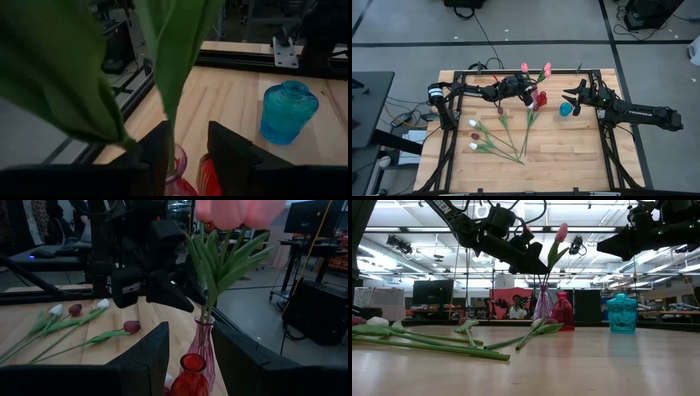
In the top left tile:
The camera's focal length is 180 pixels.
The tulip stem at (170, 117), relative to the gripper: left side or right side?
Left.
